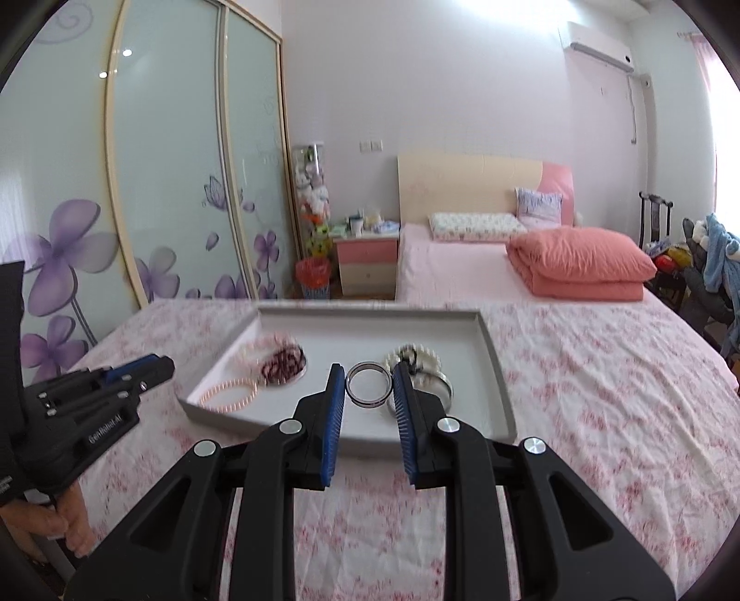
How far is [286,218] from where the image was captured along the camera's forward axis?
7.022ft

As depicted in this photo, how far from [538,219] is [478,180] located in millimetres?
552

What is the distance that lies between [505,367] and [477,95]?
7.468ft

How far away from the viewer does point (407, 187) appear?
6.668ft

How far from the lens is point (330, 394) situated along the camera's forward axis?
97mm

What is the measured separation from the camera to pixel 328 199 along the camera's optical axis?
215.1cm

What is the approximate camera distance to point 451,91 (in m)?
1.705

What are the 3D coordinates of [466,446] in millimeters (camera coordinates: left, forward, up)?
(-26, 67, -39)

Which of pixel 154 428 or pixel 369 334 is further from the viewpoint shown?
pixel 369 334

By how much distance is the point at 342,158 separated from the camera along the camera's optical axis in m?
2.058

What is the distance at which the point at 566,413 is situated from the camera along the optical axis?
225 mm

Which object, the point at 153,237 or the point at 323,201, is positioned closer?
the point at 153,237

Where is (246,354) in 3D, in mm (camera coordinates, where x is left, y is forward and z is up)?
(166, 355, -73)

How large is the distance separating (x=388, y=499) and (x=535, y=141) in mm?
2522

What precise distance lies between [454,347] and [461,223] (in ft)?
5.421

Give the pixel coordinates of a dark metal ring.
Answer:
[367, 384]

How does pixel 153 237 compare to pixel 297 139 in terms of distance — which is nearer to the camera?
pixel 153 237

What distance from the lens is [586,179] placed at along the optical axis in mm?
1798
